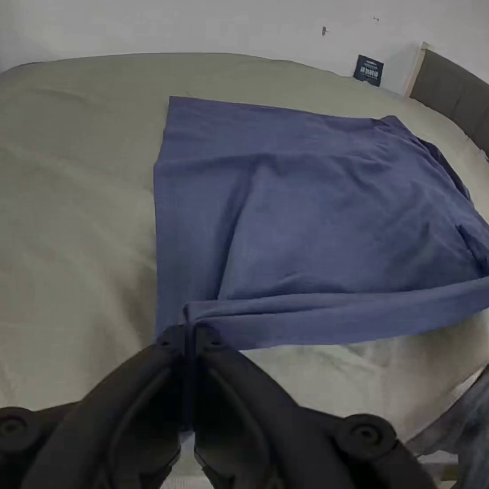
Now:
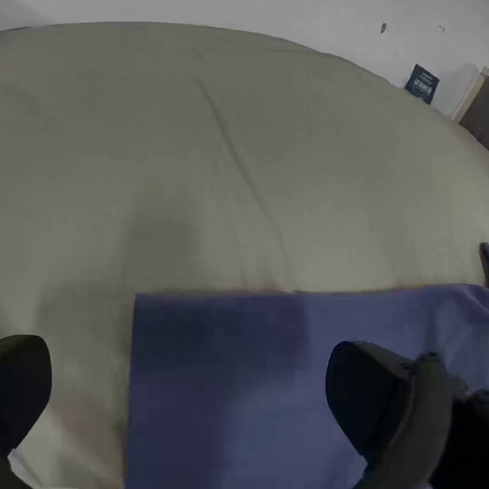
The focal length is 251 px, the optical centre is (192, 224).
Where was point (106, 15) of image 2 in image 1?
[106, 50]
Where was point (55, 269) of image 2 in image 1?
[124, 148]
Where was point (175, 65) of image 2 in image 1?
[166, 78]
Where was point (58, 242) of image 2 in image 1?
[123, 141]
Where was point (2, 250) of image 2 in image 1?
[93, 147]
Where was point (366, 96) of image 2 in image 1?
[303, 82]
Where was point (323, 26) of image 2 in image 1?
[274, 39]
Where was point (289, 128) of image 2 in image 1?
[235, 100]
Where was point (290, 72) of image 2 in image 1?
[243, 75]
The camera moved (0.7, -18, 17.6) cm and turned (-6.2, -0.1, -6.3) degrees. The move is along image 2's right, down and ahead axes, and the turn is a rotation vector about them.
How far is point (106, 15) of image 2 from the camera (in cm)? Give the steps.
In image 1: (106, 50)
Lens distortion: too large to triangulate
Estimated depth ≈ 61.9 cm
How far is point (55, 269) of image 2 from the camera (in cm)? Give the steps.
In image 1: (124, 148)
Lens distortion: too large to triangulate
Estimated depth ≈ 14.4 cm
